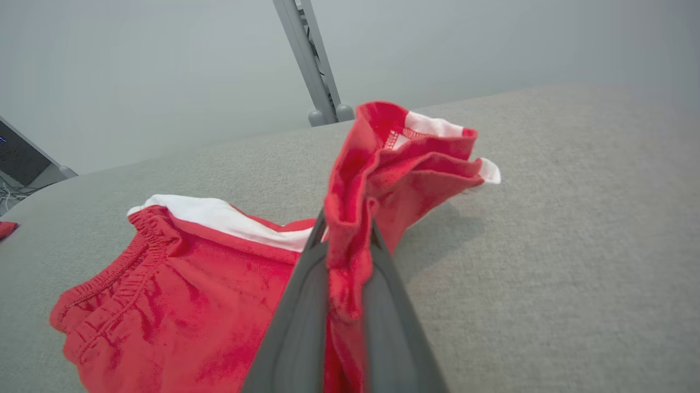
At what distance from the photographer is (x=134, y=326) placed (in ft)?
0.57

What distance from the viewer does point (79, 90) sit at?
2.148 feet

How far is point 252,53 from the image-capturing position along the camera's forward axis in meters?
0.55

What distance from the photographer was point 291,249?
0.575 ft

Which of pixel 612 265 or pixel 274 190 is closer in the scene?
pixel 612 265

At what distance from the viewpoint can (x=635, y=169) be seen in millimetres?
186

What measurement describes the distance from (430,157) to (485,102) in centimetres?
21.8

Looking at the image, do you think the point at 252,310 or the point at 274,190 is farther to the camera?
the point at 274,190

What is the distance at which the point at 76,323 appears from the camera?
7.01 inches

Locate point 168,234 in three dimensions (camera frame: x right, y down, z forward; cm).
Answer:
(-14.3, 3.3, 21.0)

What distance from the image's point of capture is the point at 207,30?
520 mm

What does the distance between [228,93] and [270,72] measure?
125mm

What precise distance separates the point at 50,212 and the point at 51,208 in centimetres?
1.7

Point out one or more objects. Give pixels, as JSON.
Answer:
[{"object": "raised red shorts", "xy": [404, 159]}]

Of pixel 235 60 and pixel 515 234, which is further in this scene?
pixel 235 60

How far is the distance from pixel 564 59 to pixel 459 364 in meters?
0.60

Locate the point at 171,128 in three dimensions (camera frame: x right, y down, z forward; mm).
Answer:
(-479, -177, 715)

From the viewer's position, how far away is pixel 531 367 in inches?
4.98
